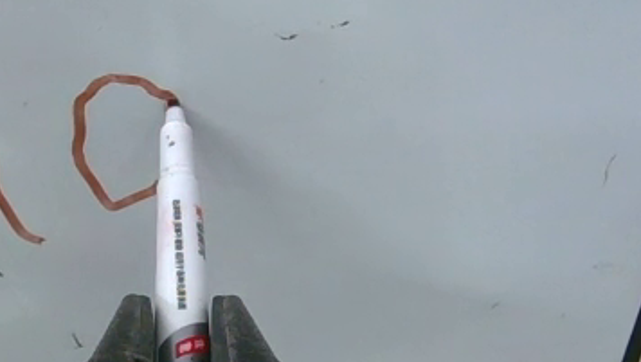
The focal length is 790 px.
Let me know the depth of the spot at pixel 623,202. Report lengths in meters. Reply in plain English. The depth of the spot at pixel 623,202 is 0.246 meters.
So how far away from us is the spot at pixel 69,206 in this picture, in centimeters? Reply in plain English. Measured from the camera, the spot at pixel 69,206 is 20.9 centimeters away.
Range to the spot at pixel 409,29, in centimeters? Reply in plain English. The range from the camera to the spot at pixel 409,29 is 20.1 centimeters.
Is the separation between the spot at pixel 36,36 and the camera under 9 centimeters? No.
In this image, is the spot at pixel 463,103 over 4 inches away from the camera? Yes.
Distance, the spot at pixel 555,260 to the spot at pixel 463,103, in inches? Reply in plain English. Going straight from the spot at pixel 555,260 to the spot at pixel 463,103 covers 2.7 inches.
